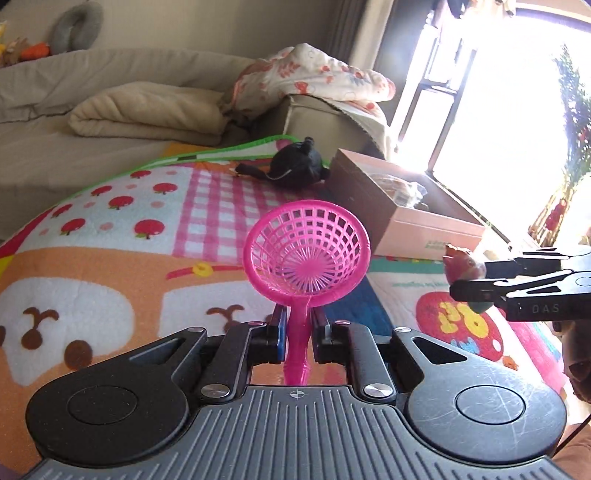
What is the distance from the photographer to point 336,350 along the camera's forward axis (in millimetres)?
94

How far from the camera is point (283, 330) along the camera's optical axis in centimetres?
10.6

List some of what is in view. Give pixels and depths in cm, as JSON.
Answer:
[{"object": "pink plastic strainer", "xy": [307, 251], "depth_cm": 14.9}]

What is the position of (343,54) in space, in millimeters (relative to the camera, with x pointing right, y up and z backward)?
(167, 670, -801)

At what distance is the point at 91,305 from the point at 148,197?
16.3 cm

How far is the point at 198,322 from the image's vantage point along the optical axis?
0.597ft

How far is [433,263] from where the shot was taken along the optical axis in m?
0.35

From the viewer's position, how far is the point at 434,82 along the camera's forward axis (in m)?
2.42

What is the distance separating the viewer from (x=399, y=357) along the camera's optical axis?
0.08 metres

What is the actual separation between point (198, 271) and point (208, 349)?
0.485 feet

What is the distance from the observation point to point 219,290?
0.21 m

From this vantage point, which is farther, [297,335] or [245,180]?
[245,180]

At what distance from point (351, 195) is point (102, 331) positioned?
33.8cm

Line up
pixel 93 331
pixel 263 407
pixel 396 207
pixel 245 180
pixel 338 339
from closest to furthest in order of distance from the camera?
pixel 263 407, pixel 338 339, pixel 93 331, pixel 396 207, pixel 245 180

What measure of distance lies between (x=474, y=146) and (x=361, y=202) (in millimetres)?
2639

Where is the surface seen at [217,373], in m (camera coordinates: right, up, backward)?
(-0.021, -0.034, -0.065)

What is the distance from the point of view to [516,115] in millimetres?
1655

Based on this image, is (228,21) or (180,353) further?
(228,21)
